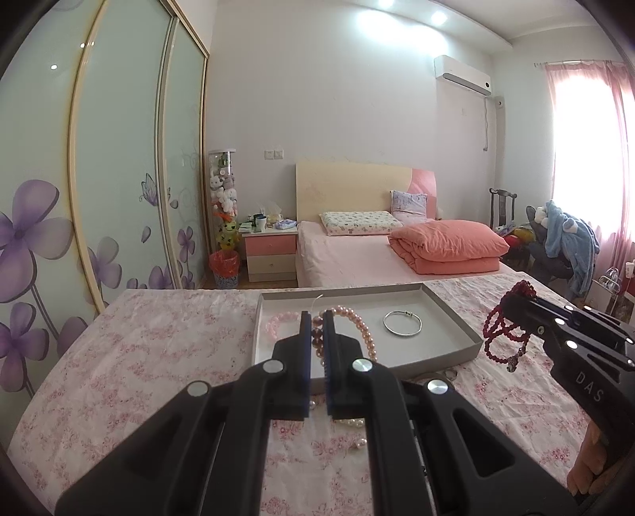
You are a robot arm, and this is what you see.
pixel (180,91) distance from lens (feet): 4.2
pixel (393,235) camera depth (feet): 5.5
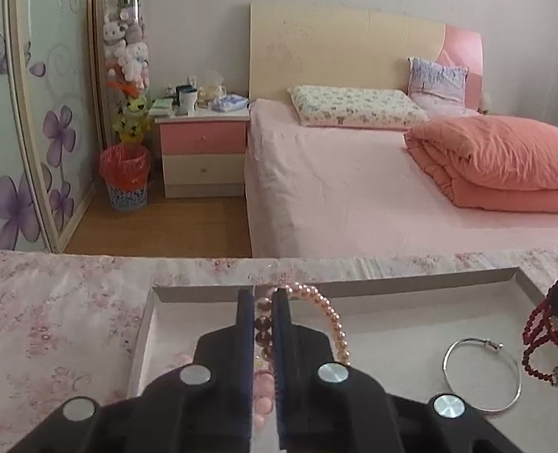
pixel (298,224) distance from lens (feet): 3.3
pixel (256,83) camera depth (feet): 6.4
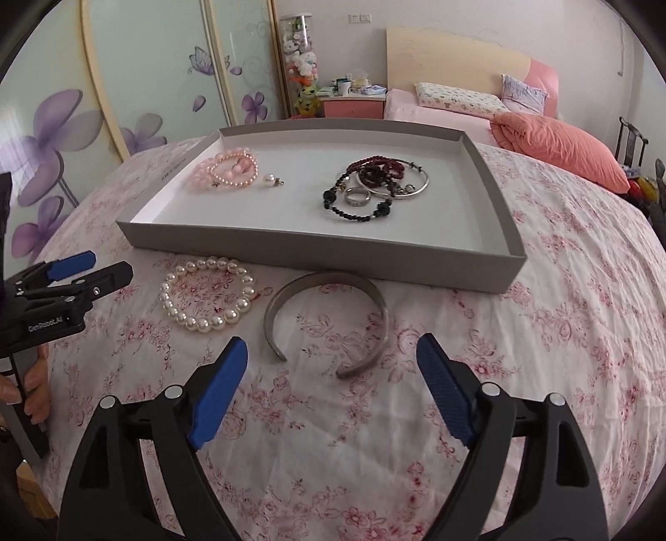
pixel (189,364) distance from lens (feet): 0.4
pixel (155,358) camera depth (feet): 0.4
